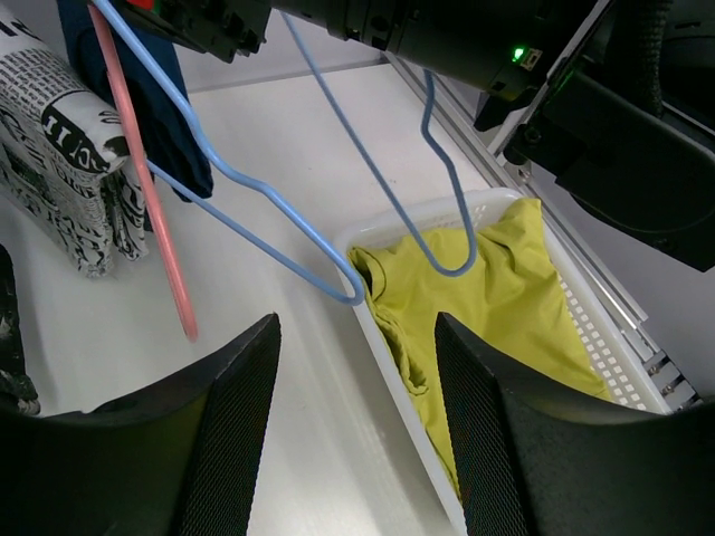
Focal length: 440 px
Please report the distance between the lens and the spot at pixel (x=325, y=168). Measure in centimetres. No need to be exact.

61cm

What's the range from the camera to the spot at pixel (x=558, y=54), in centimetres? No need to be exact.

14cm

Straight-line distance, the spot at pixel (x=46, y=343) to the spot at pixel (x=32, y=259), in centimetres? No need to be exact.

10cm

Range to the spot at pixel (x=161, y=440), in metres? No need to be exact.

0.06m

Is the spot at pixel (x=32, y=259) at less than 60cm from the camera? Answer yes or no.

yes

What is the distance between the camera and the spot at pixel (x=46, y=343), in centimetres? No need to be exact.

42cm

